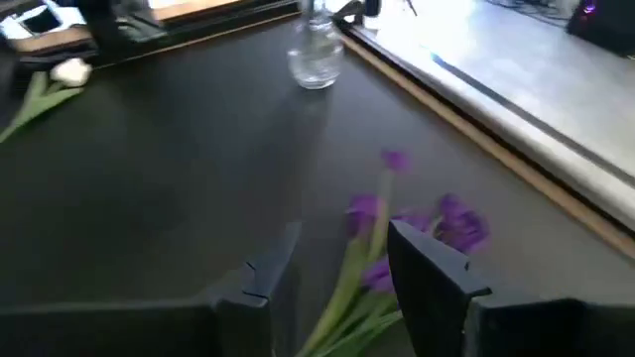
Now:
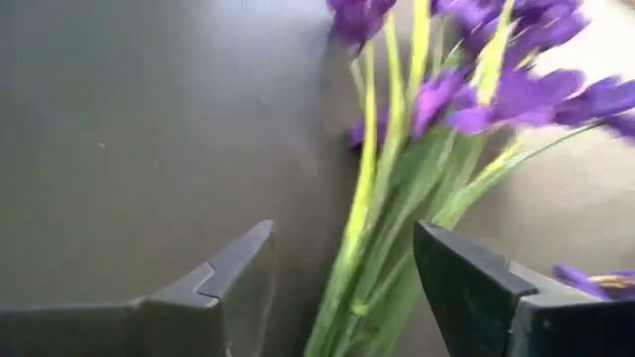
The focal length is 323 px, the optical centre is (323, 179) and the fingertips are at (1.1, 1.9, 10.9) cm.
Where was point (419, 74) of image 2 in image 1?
[375, 256]
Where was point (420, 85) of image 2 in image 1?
[372, 262]
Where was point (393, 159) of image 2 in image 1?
[350, 293]
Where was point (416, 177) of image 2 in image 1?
[359, 304]
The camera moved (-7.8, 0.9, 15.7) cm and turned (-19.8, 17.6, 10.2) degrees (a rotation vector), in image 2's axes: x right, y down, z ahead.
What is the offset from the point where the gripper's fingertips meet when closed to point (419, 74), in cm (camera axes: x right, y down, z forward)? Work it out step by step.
In image 1: (375, 256)
Lens distortion: small
With the camera's turn undone = (375, 256) rotated by (19.8, -17.6, -10.2) degrees = (277, 141)
Shift in x = 277 - 419 = -142 px
Pixels from centre = 277 - 323 = -46 px
Depth = (focal length * move right - pixels from centre * move ahead) / shift = (323 * (-7.8) - (-46) * 15.7) / (-142) = (-2519.4 - (-722.2)) / (-142) = -1797.2 / (-142) = 12.7 cm
Right of the camera = (x - centre x) * depth / focal length = (419 - 323) * 12.7 / 323 = 3.8 cm
Down from the camera = (y - centre y) * depth / focal length = (74 - 179) * 12.7 / 323 = -4.1 cm
Offset = (right, down, depth) - fingertips = (3.8, -4.1, 12.7) - (1.1, 1.9, 10.9) = (2.7, -6.0, 1.8) cm
If I closed now, would that point be between the fingertips? no
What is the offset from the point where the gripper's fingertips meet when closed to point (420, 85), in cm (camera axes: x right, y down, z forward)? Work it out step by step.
In image 1: (372, 262)
Lens distortion: small
With the camera's turn undone = (372, 262) rotated by (19.8, -17.6, -10.2) degrees = (275, 147)
Shift in x = 275 - 420 = -145 px
Pixels from centre = 275 - 323 = -48 px
Depth = (focal length * move right - pixels from centre * move ahead) / shift = (323 * (-7.8) - (-48) * 15.7) / (-145) = (-2519.4 - (-753.6)) / (-145) = -1765.8 / (-145) = 12.2 cm
Right of the camera = (x - centre x) * depth / focal length = (420 - 323) * 12.2 / 323 = 3.7 cm
Down from the camera = (y - centre y) * depth / focal length = (85 - 179) * 12.2 / 323 = -3.6 cm
Offset = (right, down, depth) - fingertips = (3.7, -3.6, 12.2) - (1.1, 1.9, 10.9) = (2.6, -5.5, 1.3) cm
If I closed now, would that point be between the fingertips? no
